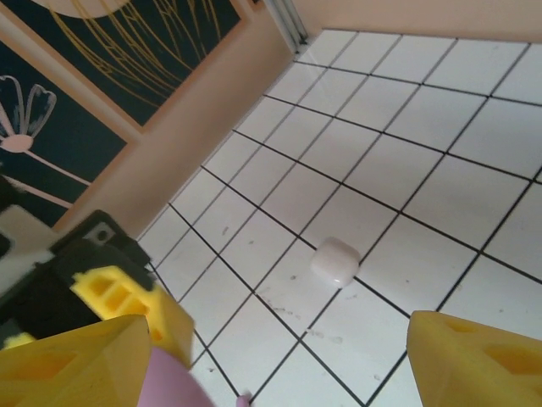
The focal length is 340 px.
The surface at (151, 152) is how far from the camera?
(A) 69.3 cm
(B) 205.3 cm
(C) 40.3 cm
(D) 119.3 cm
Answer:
A
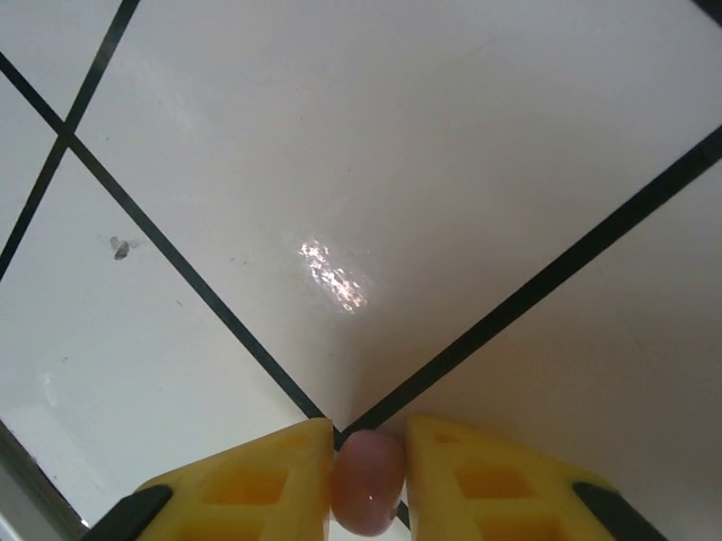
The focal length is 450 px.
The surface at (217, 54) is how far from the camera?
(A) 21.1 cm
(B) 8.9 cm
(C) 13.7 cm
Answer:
B
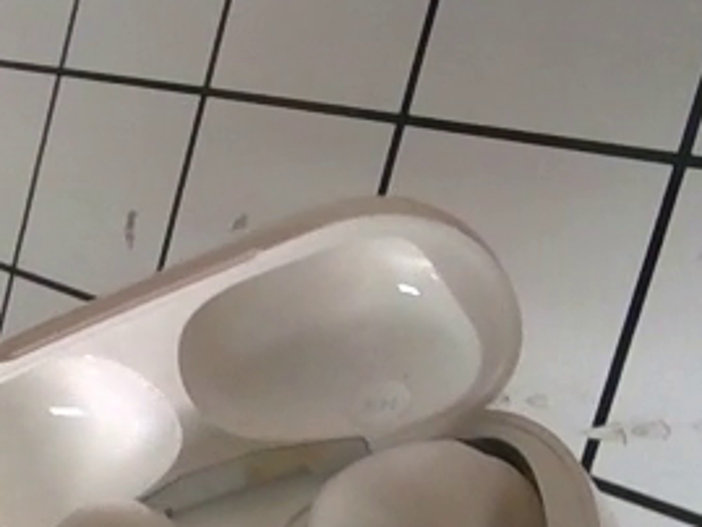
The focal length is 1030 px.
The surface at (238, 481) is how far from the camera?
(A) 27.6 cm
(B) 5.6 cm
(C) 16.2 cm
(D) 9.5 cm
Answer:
D
